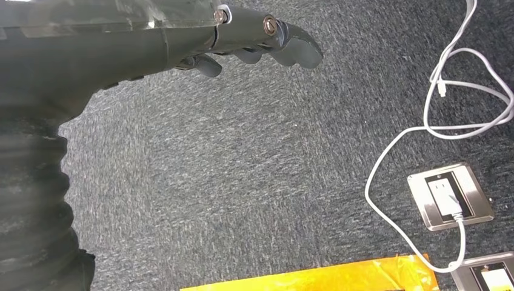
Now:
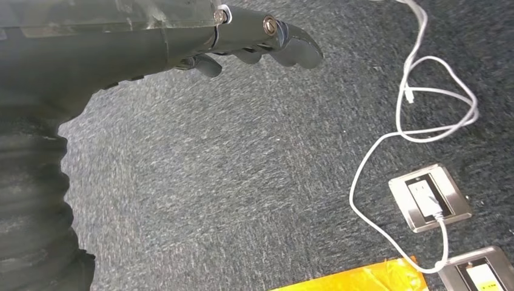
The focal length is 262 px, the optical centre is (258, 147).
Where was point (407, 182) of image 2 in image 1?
[427, 179]
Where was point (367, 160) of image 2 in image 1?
[386, 153]
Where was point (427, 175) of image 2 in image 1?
[449, 173]
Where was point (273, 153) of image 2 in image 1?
[289, 139]
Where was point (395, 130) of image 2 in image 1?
[420, 124]
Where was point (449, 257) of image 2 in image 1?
[464, 258]
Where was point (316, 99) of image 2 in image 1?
[339, 86]
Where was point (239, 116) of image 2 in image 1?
[256, 98]
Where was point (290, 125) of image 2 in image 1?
[309, 111]
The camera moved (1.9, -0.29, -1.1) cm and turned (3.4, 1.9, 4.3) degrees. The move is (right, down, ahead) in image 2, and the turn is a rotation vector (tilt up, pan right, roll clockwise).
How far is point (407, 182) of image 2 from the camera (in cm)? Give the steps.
In image 1: (427, 179)
Lens distortion: small
With the camera's turn undone = (427, 179) rotated by (-3.4, -1.9, -4.3) degrees = (419, 182)
Parallax in x = 419 - 407 = 12 px
Pixels from centre = 419 - 258 = 161 px
Depth = (focal length * move right - pixels from centre * move ahead) / parallax = (262 * 1.9 - 161 * (-1.1)) / 12 = (497.8 - (-177.1)) / 12 = 674.9 / 12 = 56.2 cm
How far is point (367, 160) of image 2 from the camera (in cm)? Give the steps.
In image 1: (386, 153)
Lens distortion: small
With the camera's turn undone = (386, 153) rotated by (-3.4, -1.9, -4.3) degrees = (376, 159)
Parallax in x = 376 - 367 = 9 px, too small to triangulate
Depth by eye ≈ 60.1 cm
